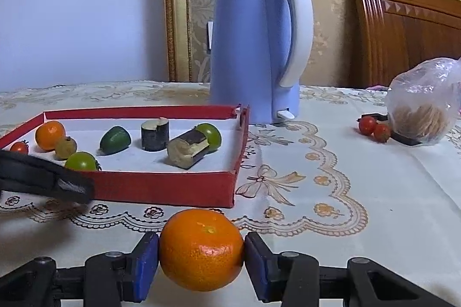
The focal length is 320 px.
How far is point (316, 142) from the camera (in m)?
0.405
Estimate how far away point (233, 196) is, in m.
0.278
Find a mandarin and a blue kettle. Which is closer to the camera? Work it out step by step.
Mandarin: pixel (200, 250), depth ≈ 12.5 cm
Blue kettle: pixel (257, 47), depth ≈ 43.4 cm
Compare the depths: 12.5 < 43.4
Closer: mandarin
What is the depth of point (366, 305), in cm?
6.2
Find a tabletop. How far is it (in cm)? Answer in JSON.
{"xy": [356, 220], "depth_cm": 25.3}
